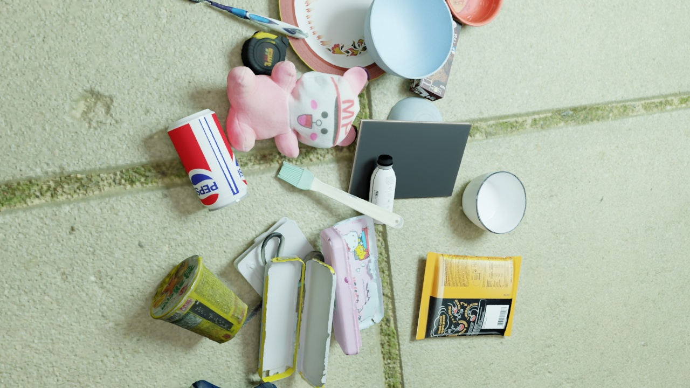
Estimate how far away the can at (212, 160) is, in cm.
70.1
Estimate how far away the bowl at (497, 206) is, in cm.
91.2
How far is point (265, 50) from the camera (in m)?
0.721
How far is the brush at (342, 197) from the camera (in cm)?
79.0
